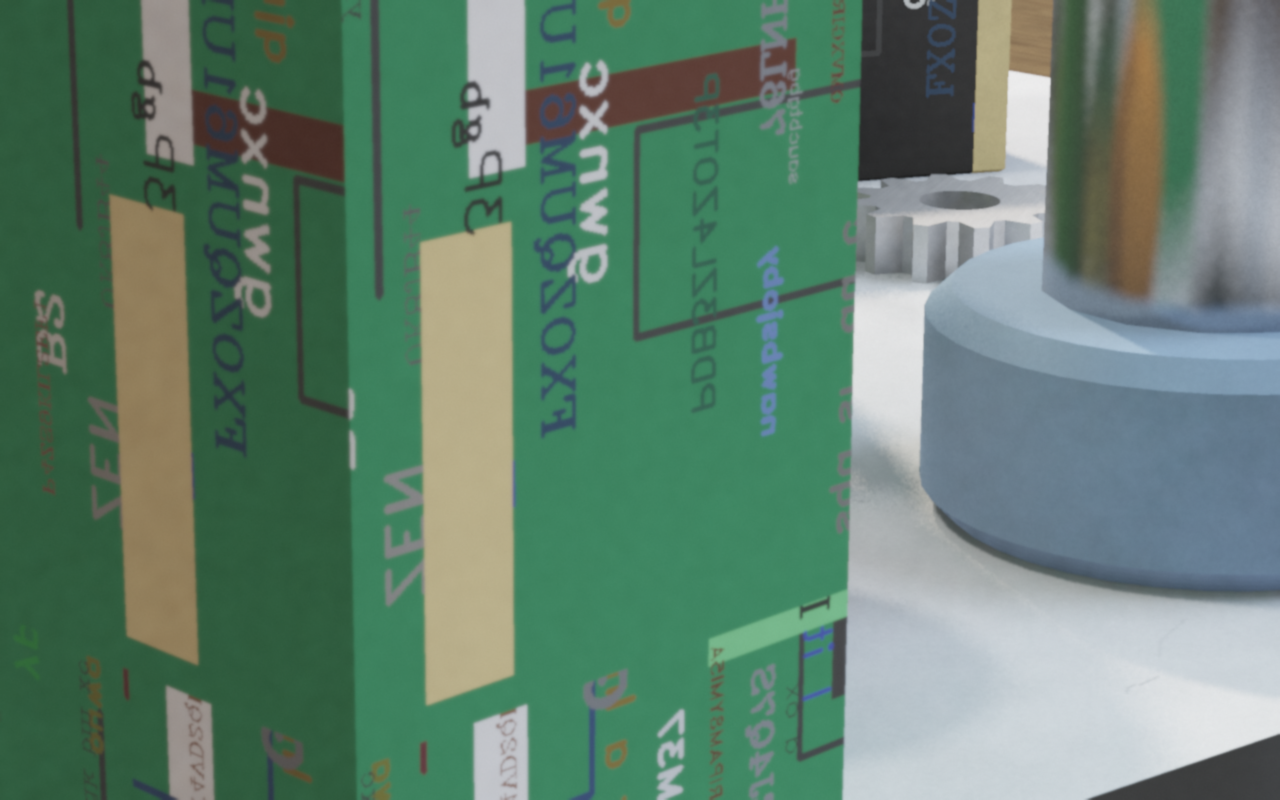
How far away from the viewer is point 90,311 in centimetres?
29.9

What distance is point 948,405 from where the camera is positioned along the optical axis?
524 mm

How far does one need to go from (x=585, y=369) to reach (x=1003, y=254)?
26.7 centimetres

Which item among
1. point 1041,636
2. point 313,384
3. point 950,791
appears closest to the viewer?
point 313,384

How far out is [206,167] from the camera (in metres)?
0.28

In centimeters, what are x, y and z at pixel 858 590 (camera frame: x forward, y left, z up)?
(50.6, -3.2, -2.8)

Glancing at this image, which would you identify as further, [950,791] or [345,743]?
[950,791]

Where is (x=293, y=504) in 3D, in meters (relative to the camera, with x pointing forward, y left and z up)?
(0.284, 0.028, -0.009)

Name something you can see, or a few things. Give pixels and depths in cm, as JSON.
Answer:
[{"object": "gear", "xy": [942, 223], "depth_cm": 67.2}]

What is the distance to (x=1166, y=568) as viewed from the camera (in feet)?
1.65

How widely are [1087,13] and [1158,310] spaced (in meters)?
0.04

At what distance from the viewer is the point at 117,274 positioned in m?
0.29

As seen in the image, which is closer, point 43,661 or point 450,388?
point 450,388

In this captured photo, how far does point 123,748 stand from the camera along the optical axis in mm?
309

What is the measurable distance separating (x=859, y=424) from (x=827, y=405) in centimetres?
26.7

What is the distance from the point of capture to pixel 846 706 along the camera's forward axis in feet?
1.52

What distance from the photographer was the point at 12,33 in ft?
0.98

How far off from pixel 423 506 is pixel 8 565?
0.05 meters
